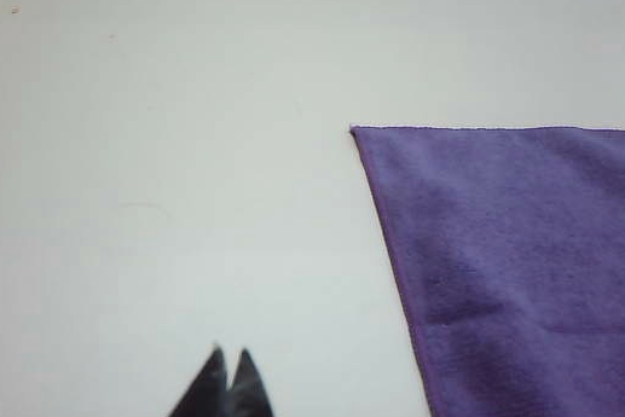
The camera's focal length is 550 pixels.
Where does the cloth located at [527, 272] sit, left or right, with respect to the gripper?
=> Going by the photo, right.
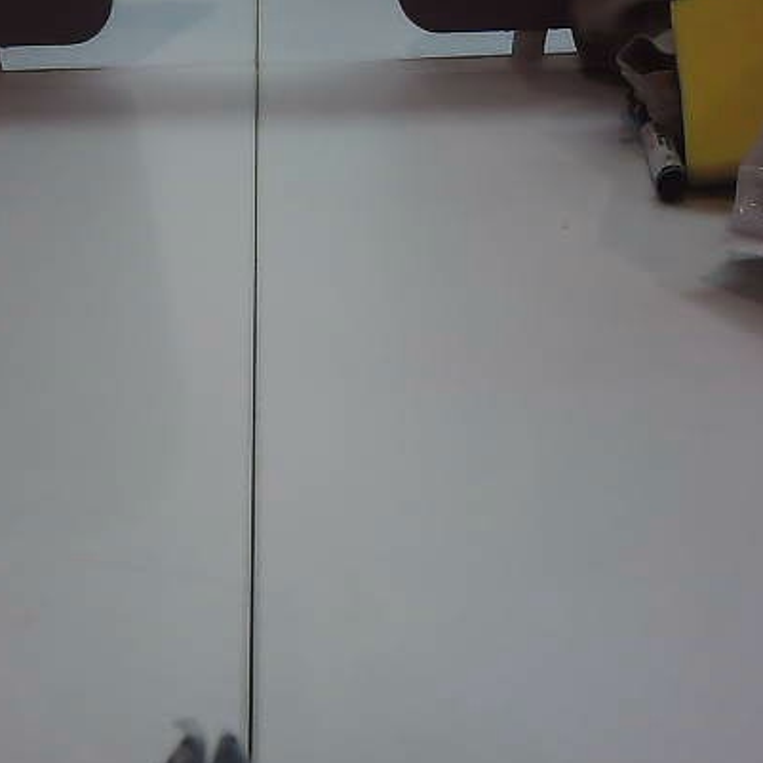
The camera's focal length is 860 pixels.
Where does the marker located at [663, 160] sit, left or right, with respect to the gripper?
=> Going by the photo, right.
